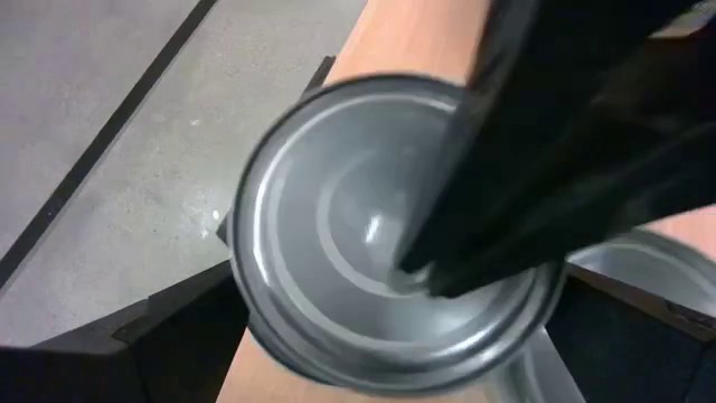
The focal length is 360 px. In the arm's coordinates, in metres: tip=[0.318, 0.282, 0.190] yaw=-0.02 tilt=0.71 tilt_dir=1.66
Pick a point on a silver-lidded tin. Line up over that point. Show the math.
Silver-lidded tin: pixel (385, 284)
Going straight down, the gripper lands at: (394, 268)
Gap right in the image ~ -0.002 m
Gap up in the image ~ -0.008 m
Image right, in the arm's axes = (cos(yaw), sin(yaw)) = (cos(-0.02), sin(-0.02)) = (1.000, -0.020)
Image up, in the arm's axes = (-sin(yaw), cos(yaw)) = (0.020, 1.000)
Move = gap right * image right + gap up * image up = -0.002 * (1.000, -0.020) + (-0.008) * (0.020, 1.000) = (-0.002, -0.008) m
Goal = tip + move = (0.318, 0.282) + (-0.002, -0.008) = (0.316, 0.274) m
Length of the move = sqrt((-0.002)**2 + (-0.008)**2) = 0.008 m
Lined up before the move (within 0.02 m)? 0.008 < 0.02, so yes
